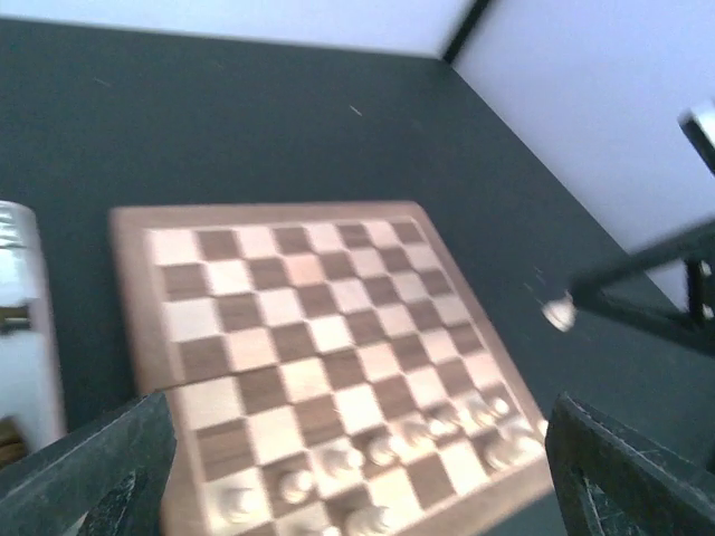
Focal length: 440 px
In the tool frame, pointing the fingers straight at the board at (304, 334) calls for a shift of 4.3 cm left and 10.7 cm down.
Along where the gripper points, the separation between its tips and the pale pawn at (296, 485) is 10.1 cm.
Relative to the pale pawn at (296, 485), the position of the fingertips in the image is higher.
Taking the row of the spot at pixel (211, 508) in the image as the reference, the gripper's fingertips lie above it.
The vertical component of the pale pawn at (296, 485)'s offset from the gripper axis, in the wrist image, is 14.9 cm down.
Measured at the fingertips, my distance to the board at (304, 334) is 22.6 cm.
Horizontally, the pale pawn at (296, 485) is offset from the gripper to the left.
